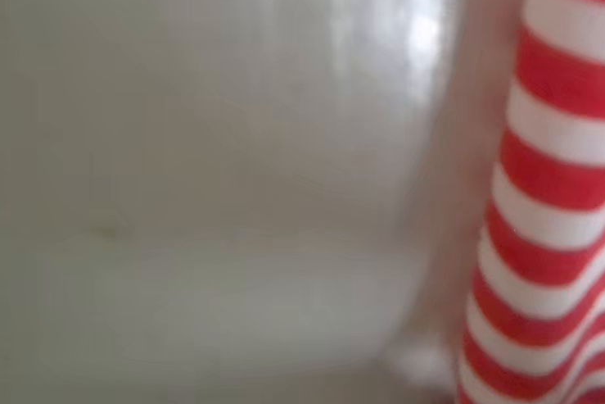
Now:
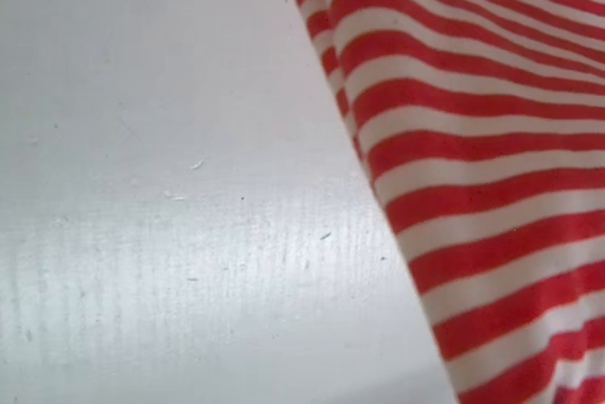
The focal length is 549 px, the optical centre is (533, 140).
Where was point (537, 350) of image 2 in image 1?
moved
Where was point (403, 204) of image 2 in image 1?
moved
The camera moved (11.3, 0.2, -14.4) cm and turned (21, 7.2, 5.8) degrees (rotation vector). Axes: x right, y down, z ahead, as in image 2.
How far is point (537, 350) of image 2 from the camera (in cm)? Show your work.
Same point in image 1: it moved, so can't triangulate
Depth ≈ 9.3 cm
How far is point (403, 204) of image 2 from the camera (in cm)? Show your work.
Same point in image 1: it moved, so can't triangulate
Depth ≈ 9.4 cm
